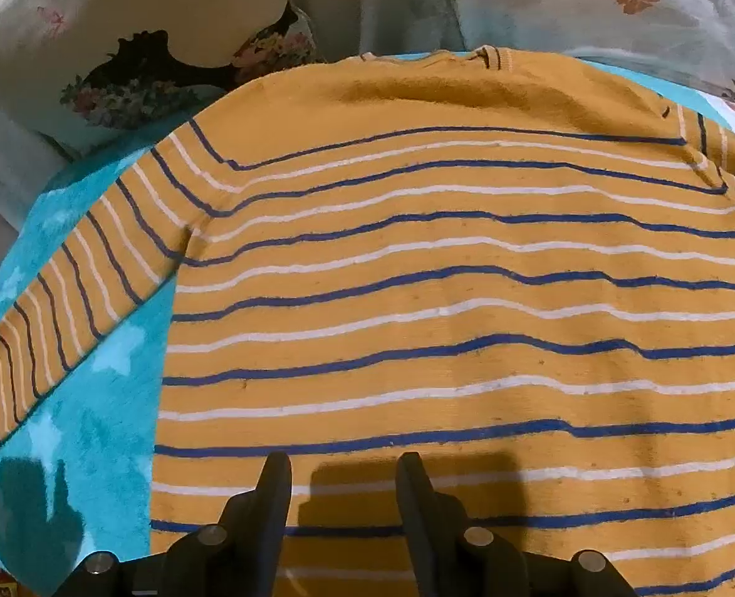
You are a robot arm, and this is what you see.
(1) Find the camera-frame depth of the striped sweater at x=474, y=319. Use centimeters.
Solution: 17.8 centimetres
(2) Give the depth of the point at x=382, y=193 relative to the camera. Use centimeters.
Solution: 23.1 centimetres
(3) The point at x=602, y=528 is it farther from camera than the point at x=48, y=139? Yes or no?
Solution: no
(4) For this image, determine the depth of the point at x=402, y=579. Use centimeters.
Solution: 13.0 centimetres
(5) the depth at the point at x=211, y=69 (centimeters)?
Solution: 30.3 centimetres
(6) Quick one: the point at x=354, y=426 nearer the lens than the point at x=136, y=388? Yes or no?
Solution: yes
